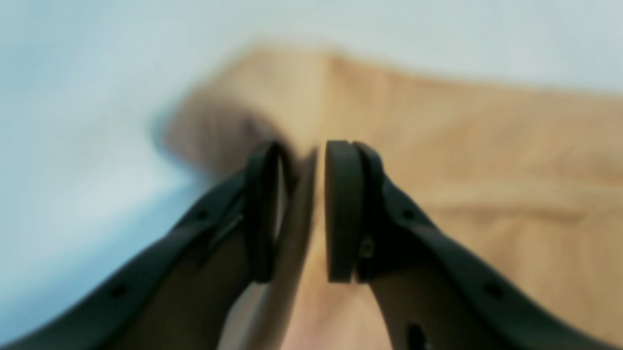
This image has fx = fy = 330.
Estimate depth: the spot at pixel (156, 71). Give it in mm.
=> Depth: 153 mm.
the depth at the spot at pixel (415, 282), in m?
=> Depth: 0.077 m.
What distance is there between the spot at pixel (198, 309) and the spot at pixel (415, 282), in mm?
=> Looks like 51 mm.
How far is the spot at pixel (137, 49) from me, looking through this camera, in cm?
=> Looks like 15.5 cm.
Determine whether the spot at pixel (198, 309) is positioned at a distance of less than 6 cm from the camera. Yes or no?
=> no
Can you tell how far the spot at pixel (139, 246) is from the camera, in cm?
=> About 12.7 cm.
